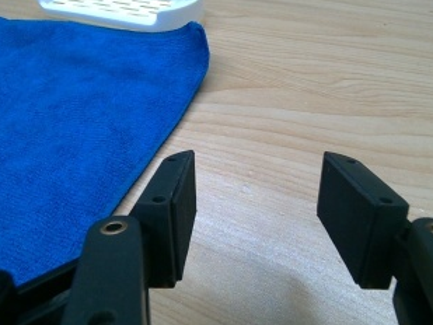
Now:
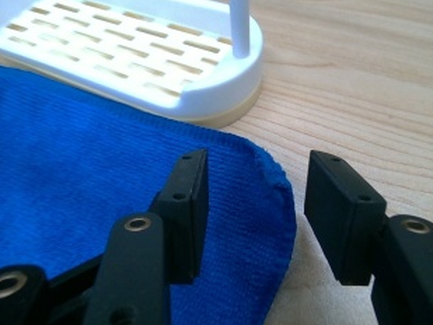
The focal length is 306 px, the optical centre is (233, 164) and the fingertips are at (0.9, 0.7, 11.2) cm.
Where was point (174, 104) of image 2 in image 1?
[153, 21]
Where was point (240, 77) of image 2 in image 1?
[191, 6]
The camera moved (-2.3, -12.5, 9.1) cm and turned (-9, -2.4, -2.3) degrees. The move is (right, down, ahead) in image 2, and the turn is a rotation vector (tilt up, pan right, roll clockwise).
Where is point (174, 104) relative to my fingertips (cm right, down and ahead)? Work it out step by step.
In image 1: (153, 21)
Lens distortion: small
With the camera's turn undone = (153, 21) rotated by (9, 2.4, 2.3) degrees = (167, -44)
Disparity in y = -44 - 104 = -148 px
Pixels from centre = -44 - 164 = -208 px
Depth = (focal length * move down - pixels from centre * move ahead) / disparity = (306 * (-12.5) - (-208) * 9.1) / (-148) = (-3825 - (-1892.8)) / (-148) = -1932.2 / (-148) = 13.1 cm
Right of the camera = (x - centre x) * depth / focal length = (174 - 233) * 13.1 / 306 = -2.5 cm
Down from the camera = (y - centre y) * depth / focal length = (104 - 164) * 13.1 / 306 = -2.6 cm
From the fingertips = (right, down, depth) - fingertips = (-2.5, -2.6, 13.1) - (0.9, 0.7, 11.2) = (-3.4, -3.3, 1.9) cm
Between the fingers? no
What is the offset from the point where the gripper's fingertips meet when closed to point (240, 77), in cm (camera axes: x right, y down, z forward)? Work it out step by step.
In image 1: (191, 6)
Lens distortion: small
With the camera's turn undone = (191, 6) rotated by (9, 2.4, 2.3) degrees = (208, -61)
Disparity in y = -61 - 77 = -138 px
Pixels from centre = -61 - 164 = -225 px
Depth = (focal length * move down - pixels from centre * move ahead) / disparity = (306 * (-12.5) - (-225) * 9.1) / (-138) = (-3825 - (-2047.5)) / (-138) = -1777.5 / (-138) = 12.9 cm
Right of the camera = (x - centre x) * depth / focal length = (240 - 233) * 12.9 / 306 = 0.3 cm
Down from the camera = (y - centre y) * depth / focal length = (77 - 164) * 12.9 / 306 = -3.7 cm
From the fingertips = (right, down, depth) - fingertips = (0.3, -3.7, 12.9) - (0.9, 0.7, 11.2) = (-0.6, -4.4, 1.7) cm
Between the fingers? no
